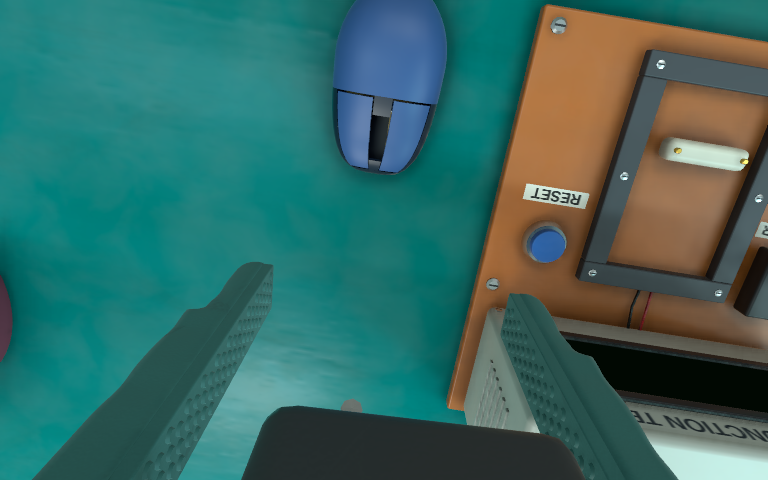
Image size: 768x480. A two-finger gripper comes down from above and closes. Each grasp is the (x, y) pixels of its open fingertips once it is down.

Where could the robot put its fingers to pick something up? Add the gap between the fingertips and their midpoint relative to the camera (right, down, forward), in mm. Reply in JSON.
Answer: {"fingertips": [[511, 264], [574, 214]], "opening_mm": 50, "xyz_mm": [101, 0, 306]}

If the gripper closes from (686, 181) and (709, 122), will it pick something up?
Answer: Yes

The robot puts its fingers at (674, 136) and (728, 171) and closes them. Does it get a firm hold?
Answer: No

